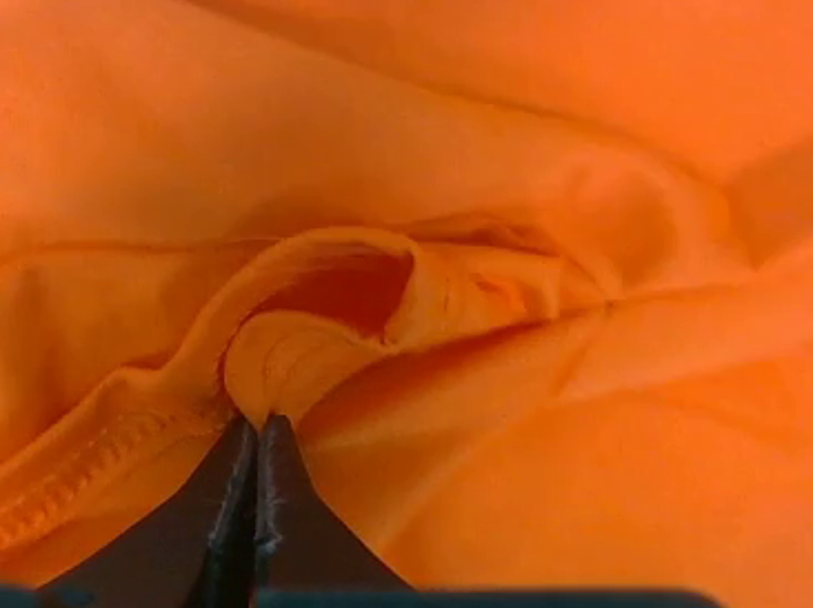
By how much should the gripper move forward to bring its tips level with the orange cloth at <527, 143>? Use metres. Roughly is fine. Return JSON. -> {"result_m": 0.04}
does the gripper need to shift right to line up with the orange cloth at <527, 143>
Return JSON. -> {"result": true}
